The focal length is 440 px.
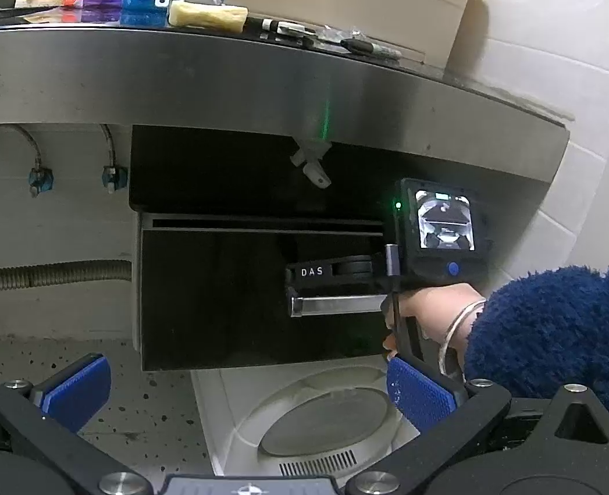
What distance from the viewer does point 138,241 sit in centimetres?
42.6

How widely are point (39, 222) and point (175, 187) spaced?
0.523 metres

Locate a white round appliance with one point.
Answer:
[321, 420]

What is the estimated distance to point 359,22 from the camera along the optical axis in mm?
519

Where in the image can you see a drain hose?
(18, 278)

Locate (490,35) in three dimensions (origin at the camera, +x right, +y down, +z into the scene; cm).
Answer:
(29.3, -32.1, 56.3)

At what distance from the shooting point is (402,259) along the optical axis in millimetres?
311

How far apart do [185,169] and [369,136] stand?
23.4cm

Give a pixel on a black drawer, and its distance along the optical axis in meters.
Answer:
[251,298], 0.496 meters

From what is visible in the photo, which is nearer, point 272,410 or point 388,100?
point 388,100

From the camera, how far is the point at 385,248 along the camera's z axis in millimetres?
320

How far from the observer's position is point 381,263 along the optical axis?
0.329 metres

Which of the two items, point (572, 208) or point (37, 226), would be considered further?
point (37, 226)

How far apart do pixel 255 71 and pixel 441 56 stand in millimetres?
406

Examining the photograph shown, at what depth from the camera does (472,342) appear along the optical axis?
0.806 ft

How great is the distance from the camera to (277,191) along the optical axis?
505 mm

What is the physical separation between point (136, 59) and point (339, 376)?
508 mm

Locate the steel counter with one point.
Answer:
(135, 77)

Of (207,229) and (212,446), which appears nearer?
(207,229)

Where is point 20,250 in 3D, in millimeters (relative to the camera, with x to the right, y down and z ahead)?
(-609, 5, 792)

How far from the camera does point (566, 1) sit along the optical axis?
0.421 m
